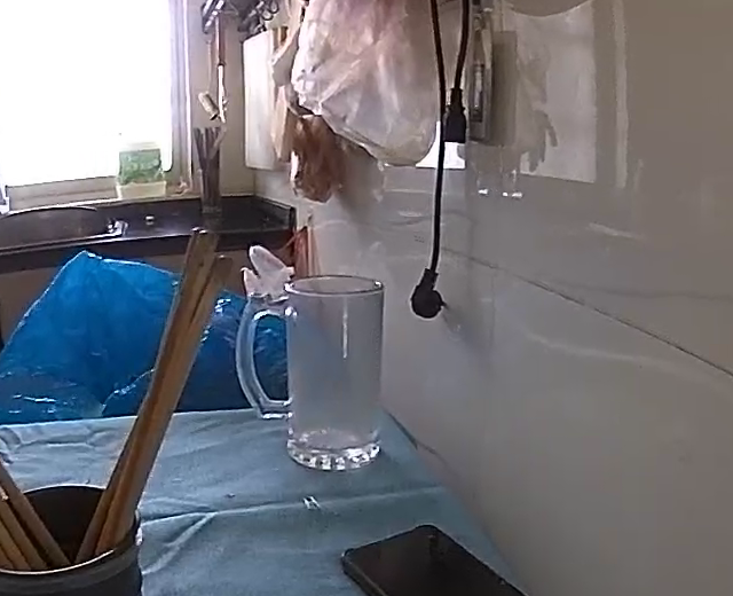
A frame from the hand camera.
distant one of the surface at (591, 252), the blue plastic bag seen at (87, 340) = blue plastic bag seen at (87, 340)
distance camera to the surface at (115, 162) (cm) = 207.9
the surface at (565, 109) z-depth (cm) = 57.8
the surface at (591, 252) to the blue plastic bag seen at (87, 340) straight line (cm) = 64.4
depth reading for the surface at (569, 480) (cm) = 57.9
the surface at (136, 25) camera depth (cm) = 201.5
